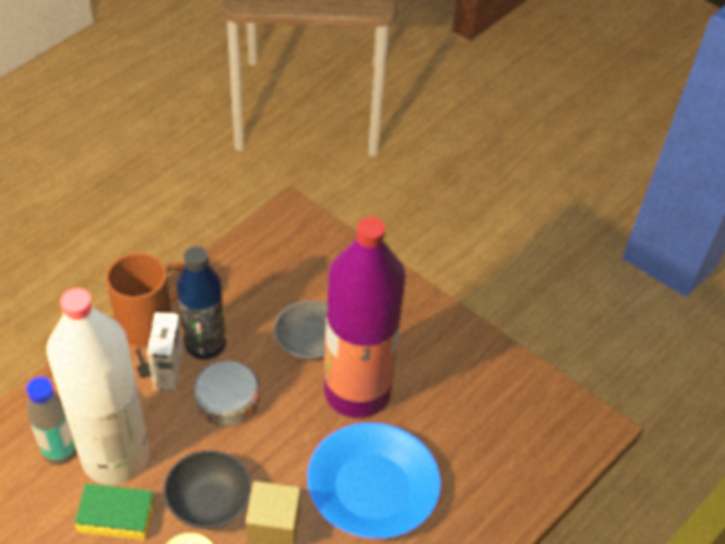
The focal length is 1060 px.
The range from the camera to the mug at pixel [135, 283] is 1.4 metres.
The depth at the box at pixel [166, 352] is 1.3 metres.
Comparing how far the bottle at pixel [98, 391] and the spot at [279, 379] are from the camera, the farther is the spot at [279, 379].
The spot at [276, 285] lies at roughly 1.5 metres from the camera.
The spot at [279, 379] lies at a distance from the bottle at pixel [98, 391] of about 0.3 metres.
From the lens, the spot at [171, 339] is about 1.3 metres away.
